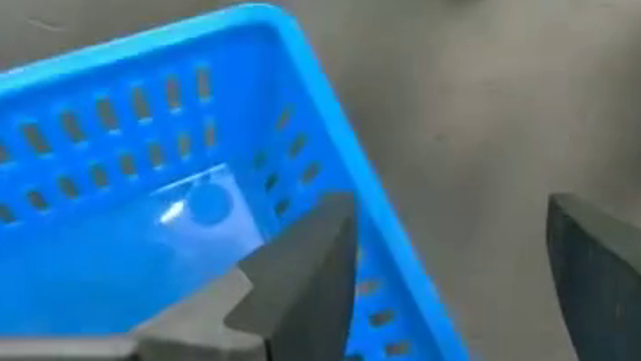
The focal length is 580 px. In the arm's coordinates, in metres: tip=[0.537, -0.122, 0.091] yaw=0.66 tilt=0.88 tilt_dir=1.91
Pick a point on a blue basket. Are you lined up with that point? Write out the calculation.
Blue basket: pixel (47, 193)
Going straight down, the gripper lands at: (358, 280)
Error right in the image ~ -0.078 m
Error up in the image ~ 0.011 m
Image right, in the arm's axes = (cos(yaw), sin(yaw)) = (cos(0.66), sin(0.66)) = (0.790, 0.613)
Image up, in the arm's axes = (-sin(yaw), cos(yaw)) = (-0.613, 0.790)
Move = error right * image right + error up * image up = -0.078 * (0.790, 0.613) + 0.011 * (-0.613, 0.790) = (-0.068, -0.039) m
New position = tip + move = (0.537, -0.122) + (-0.068, -0.039) = (0.469, -0.161) m
Length of the move = sqrt((-0.068)**2 + (-0.039)**2) = 0.078 m
Lined up (within 0.02 m)? 0.078 >= 0.02, so no
